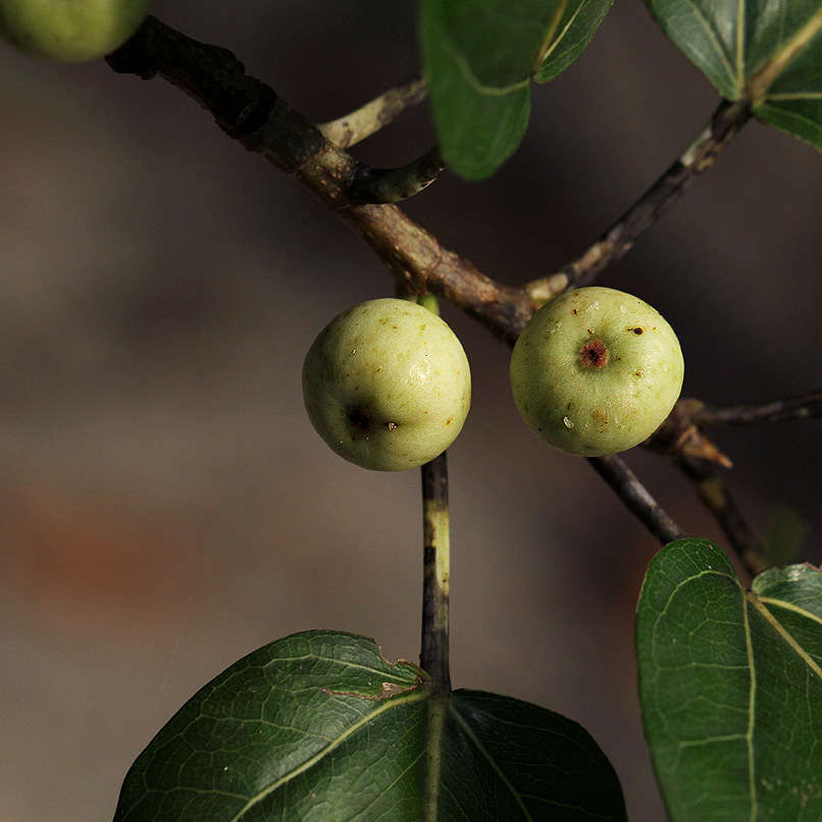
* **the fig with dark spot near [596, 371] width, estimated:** 1.4 centimeters.
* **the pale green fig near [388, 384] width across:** 1.4 centimeters.
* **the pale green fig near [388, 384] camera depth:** 9.9 centimeters.
